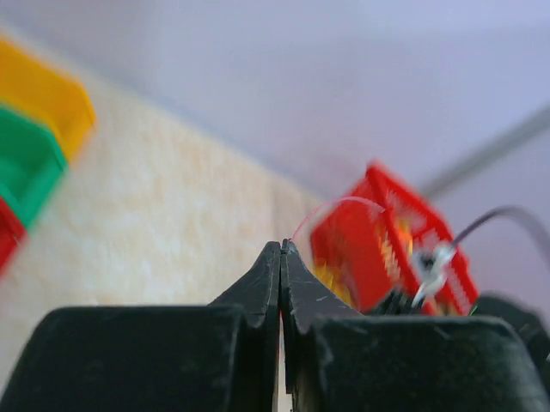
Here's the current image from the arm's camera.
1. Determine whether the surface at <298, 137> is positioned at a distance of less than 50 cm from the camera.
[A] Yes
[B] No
[B] No
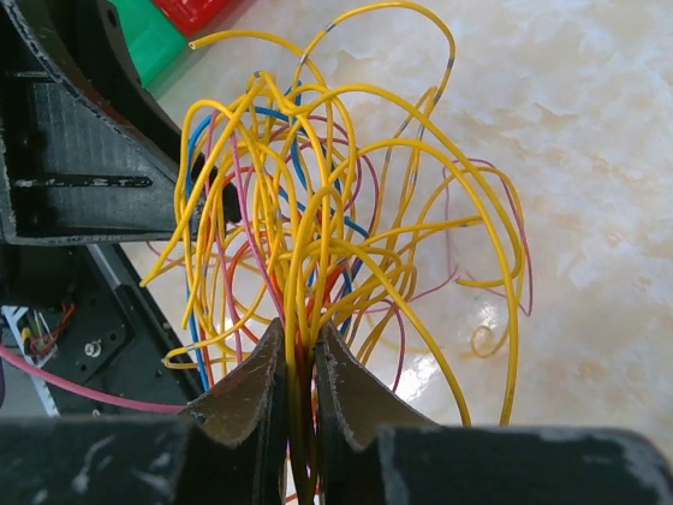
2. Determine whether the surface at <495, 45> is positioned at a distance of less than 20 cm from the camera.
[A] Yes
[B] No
[B] No
